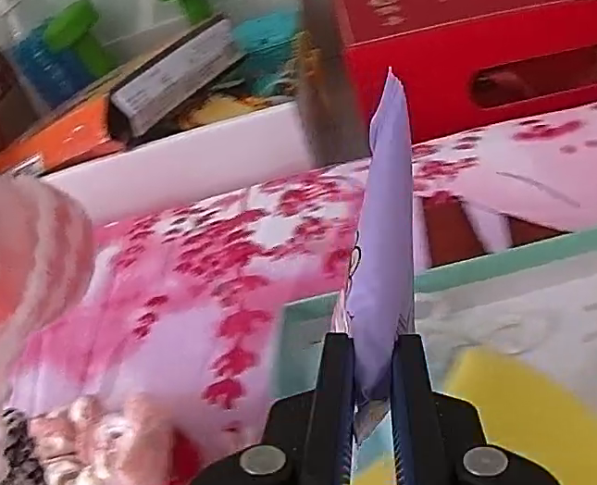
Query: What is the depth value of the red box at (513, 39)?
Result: The depth is 41.4 centimetres.
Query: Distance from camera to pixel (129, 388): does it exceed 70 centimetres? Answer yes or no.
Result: no
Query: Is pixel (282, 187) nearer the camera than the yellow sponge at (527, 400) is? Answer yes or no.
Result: no
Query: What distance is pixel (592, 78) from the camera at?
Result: About 41.9 centimetres from the camera.
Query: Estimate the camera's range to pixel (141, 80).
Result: I'd say 42.9 centimetres.
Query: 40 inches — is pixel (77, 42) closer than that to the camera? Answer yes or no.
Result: yes
